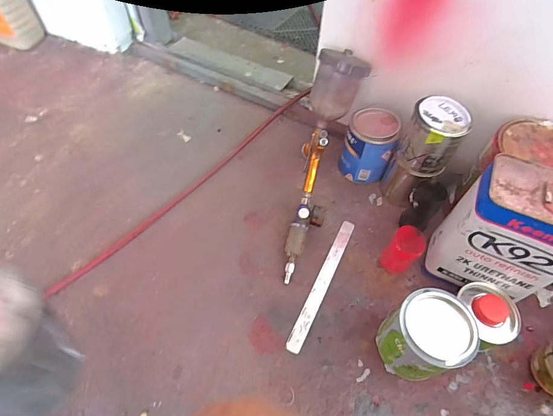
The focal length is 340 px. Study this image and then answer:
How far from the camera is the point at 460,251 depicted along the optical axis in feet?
1.872

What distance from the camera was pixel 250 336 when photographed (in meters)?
0.596

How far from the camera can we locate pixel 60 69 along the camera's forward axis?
100.6 cm

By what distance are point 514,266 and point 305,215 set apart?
34.5 centimetres

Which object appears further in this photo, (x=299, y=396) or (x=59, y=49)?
(x=59, y=49)

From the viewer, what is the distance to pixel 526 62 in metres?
0.596

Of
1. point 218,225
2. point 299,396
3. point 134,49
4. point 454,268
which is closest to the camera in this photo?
point 299,396

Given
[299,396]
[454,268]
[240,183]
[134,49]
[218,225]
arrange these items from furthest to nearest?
[134,49]
[240,183]
[218,225]
[454,268]
[299,396]

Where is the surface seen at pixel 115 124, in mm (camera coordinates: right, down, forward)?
(-411, -213, 878)

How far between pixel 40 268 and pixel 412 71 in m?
0.815

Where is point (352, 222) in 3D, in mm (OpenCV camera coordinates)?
(164, 30, 739)

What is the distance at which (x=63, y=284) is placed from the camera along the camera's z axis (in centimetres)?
63.7

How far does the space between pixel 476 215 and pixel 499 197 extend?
0.141 ft

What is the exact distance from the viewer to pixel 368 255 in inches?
27.34

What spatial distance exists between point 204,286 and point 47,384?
0.425 m

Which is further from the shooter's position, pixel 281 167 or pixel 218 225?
pixel 281 167

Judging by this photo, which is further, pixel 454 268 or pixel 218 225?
pixel 218 225

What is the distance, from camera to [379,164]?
750mm

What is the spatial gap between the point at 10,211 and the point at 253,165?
1.716 ft

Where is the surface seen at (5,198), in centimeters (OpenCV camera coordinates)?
(-58.1, -2.1, 73.8)

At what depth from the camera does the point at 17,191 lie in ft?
2.443

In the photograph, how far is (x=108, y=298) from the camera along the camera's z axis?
0.623m

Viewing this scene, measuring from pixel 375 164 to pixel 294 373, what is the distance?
1.475 feet
